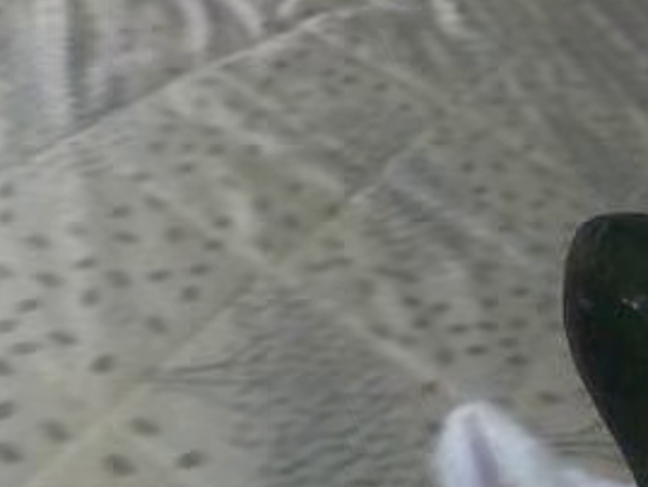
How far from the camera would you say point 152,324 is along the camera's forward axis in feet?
1.070

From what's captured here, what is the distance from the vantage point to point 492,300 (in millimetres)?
409

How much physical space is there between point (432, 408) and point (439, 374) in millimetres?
17

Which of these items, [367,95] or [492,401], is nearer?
[492,401]

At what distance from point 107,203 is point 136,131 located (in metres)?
0.052

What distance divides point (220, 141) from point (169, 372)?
0.450 ft

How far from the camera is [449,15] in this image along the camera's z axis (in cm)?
62.3

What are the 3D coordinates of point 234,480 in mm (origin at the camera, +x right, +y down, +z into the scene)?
(-27, 70, 293)

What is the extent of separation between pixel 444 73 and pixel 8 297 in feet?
1.041

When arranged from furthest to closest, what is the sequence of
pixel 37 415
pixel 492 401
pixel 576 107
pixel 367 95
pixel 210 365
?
pixel 576 107 > pixel 367 95 > pixel 492 401 > pixel 210 365 > pixel 37 415

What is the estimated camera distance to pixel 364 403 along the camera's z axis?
0.338m

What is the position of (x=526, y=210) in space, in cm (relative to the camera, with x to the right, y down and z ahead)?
(9.3, -1.6, 47.4)

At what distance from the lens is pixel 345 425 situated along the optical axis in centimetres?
32.7

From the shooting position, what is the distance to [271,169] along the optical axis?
41.8cm

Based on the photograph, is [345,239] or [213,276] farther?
[345,239]

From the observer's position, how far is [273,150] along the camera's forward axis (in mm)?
430

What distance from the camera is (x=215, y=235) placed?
1.224ft

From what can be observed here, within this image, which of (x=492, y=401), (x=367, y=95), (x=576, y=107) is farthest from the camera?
(x=576, y=107)

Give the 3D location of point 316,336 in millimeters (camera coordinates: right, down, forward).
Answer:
(-3, 33, 354)

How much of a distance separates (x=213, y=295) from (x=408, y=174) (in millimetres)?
144

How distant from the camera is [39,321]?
308 mm

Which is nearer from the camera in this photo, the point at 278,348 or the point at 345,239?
the point at 278,348

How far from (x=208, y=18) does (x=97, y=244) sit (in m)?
0.198
